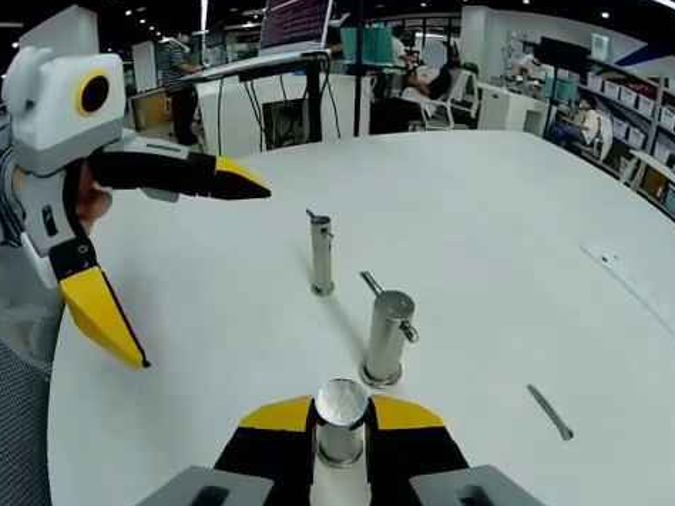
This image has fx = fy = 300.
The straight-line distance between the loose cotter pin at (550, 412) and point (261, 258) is 26 cm.
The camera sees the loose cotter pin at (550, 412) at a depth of 14 cm.
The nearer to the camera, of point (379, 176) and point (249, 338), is point (249, 338).
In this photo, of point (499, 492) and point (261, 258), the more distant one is point (261, 258).
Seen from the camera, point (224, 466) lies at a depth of 6 cm.
